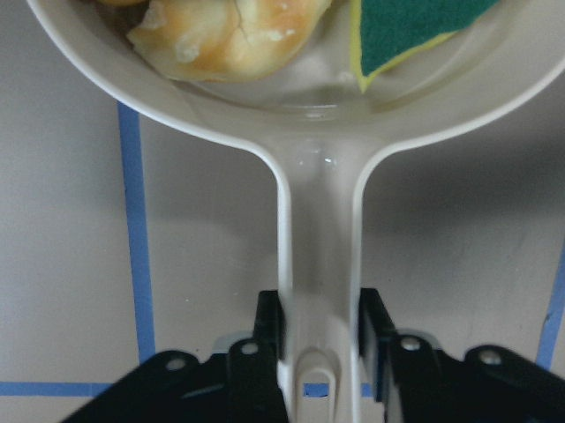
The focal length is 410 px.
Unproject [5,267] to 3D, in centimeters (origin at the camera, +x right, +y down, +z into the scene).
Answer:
(-15.1, 3.0, 21.8)

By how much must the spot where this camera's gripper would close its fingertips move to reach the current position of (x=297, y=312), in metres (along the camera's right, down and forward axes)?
(-0.009, 0.000, -0.002)

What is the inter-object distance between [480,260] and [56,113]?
232mm

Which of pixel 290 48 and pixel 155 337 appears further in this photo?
pixel 155 337

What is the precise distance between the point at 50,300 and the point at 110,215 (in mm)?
61

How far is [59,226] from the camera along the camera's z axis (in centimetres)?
21.3

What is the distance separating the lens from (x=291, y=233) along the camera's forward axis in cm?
15.4

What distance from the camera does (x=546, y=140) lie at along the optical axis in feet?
0.69

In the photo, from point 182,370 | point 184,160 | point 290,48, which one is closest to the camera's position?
point 182,370

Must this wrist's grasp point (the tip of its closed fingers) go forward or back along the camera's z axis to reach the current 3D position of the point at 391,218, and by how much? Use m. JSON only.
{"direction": "forward", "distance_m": 0.060}

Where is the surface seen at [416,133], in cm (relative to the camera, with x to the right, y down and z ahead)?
(4.8, -2.9, 15.7)

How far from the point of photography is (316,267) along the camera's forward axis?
0.16 meters

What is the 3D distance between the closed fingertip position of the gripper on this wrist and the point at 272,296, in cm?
2.4

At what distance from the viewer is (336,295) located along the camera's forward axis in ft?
0.51

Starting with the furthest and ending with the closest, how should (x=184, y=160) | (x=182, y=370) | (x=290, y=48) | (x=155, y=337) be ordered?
(x=155, y=337) → (x=184, y=160) → (x=290, y=48) → (x=182, y=370)

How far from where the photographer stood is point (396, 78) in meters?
0.19

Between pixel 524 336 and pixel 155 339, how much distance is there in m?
0.21

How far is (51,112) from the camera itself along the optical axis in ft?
0.65

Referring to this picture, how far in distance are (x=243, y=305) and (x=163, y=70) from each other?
128 mm

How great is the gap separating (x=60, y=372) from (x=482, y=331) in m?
0.25

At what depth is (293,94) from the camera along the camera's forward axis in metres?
0.20

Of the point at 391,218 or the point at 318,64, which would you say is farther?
the point at 391,218

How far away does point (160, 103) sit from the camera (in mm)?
150

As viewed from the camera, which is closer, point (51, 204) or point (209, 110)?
point (209, 110)

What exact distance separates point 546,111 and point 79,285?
0.26 meters

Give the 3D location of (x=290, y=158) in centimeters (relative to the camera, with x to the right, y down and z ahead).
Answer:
(0.0, -2.0, 15.5)

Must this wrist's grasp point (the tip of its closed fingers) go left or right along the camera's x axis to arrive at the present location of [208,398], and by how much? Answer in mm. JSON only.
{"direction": "left", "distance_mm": 31}
